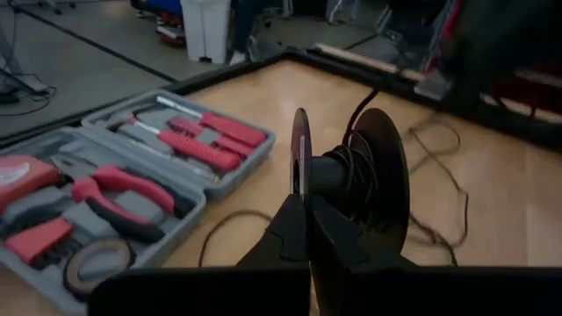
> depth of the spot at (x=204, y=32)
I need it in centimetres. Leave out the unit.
254.4
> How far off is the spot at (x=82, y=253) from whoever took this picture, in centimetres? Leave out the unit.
20.4
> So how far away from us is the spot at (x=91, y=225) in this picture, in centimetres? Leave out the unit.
22.2
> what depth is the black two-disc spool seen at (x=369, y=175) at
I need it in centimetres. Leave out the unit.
12.8
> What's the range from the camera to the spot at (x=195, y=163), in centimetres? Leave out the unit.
30.1
